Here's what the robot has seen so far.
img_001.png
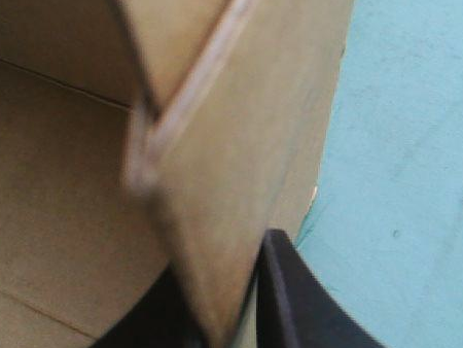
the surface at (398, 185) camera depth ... 23.6 cm
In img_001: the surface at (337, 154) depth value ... 24.3 cm
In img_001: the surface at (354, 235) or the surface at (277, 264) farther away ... the surface at (354, 235)
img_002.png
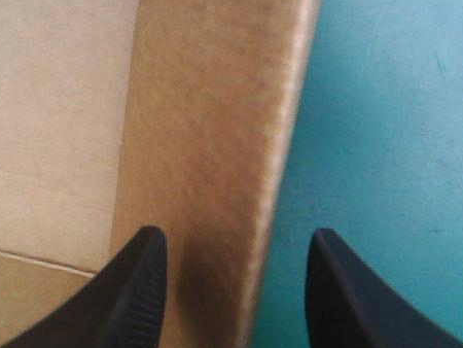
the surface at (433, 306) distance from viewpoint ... 20.9 cm
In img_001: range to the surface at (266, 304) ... 9.8 cm
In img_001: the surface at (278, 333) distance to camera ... 8.3 cm
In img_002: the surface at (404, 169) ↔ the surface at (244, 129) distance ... 10.9 cm
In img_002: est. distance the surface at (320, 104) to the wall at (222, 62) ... 8.4 cm
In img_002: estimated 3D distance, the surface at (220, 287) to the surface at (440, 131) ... 11.5 cm
